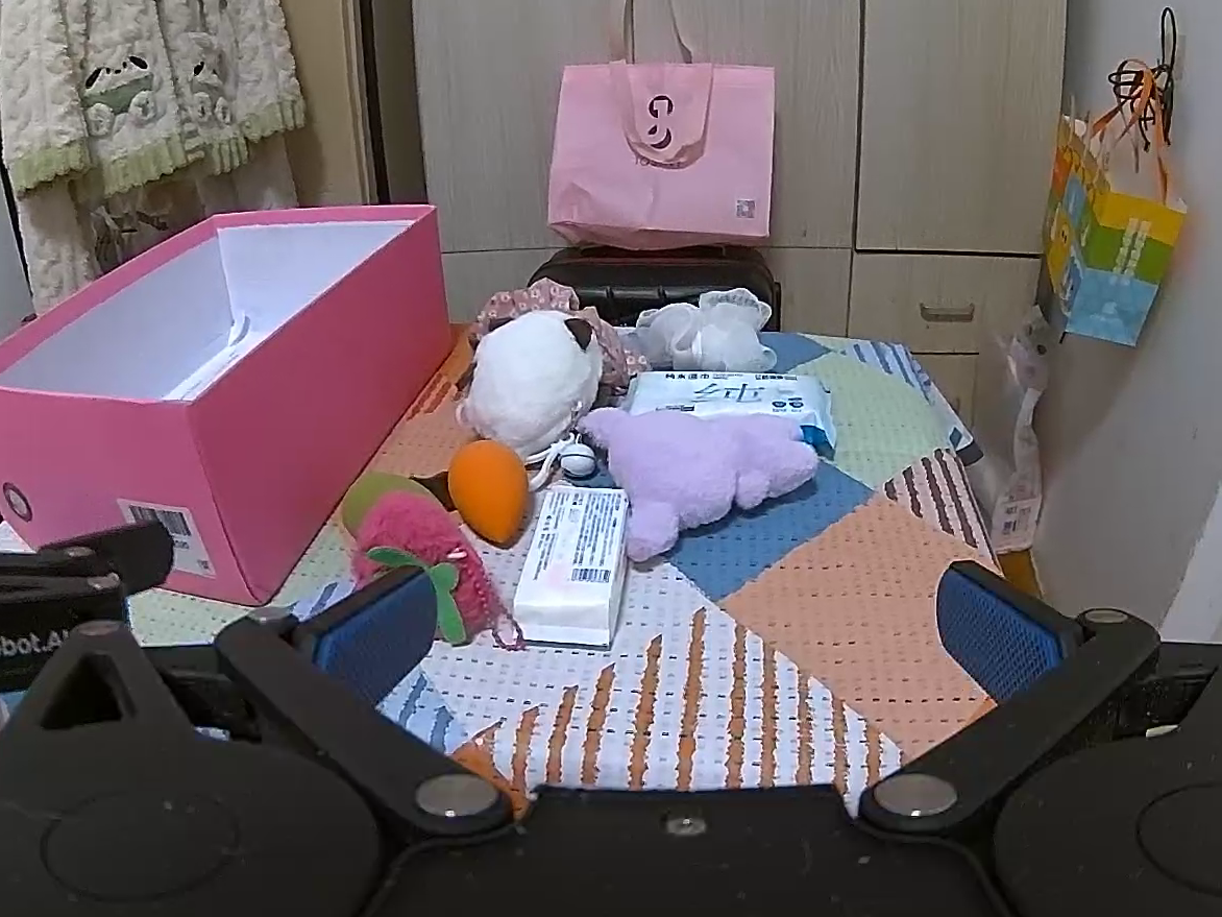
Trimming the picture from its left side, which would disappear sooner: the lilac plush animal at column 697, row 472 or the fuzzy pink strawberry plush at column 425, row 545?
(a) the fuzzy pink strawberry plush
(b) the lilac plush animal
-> a
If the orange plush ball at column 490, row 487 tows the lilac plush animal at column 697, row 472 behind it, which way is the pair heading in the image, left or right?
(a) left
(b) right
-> a
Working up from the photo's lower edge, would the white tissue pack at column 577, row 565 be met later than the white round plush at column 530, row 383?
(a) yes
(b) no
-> b
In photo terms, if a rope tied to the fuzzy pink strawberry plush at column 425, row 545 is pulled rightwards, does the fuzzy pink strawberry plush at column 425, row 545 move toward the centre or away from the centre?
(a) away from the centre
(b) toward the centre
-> b
